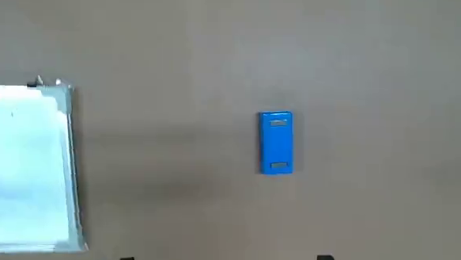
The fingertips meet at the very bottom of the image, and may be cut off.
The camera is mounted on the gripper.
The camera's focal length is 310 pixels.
In the left-right direction, the eraser at [276, 143] is displaced from the claw by 2.3 in to the right.
The TCP, moving up or down in the tool frame to center on the eraser at [276, 143], needs to go 0.9 in up.
